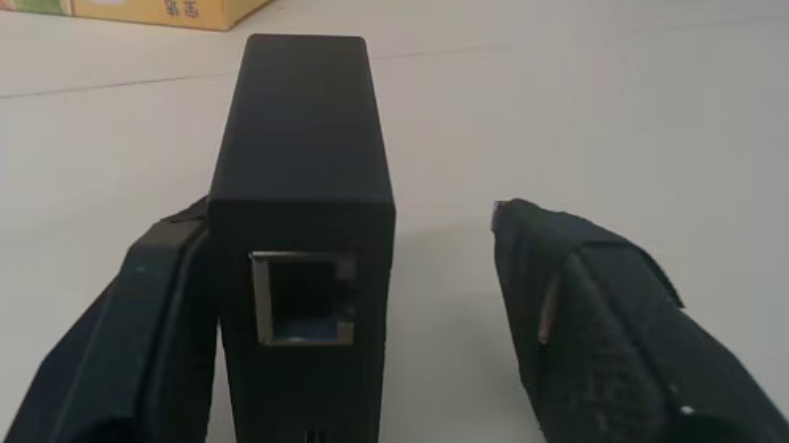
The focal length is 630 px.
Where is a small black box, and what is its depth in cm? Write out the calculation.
Location: (301, 203)
Endpoints: (215, 271), (389, 271)
Span in the image = 389 - 215 = 174 px
Actual span ≈ 2.1 cm
Depth = focal length · actual span / span in the image = 630 · 2.1 / 174 = 7.6 cm
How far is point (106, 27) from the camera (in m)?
0.298
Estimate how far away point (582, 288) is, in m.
0.071
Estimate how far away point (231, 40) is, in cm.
28.0
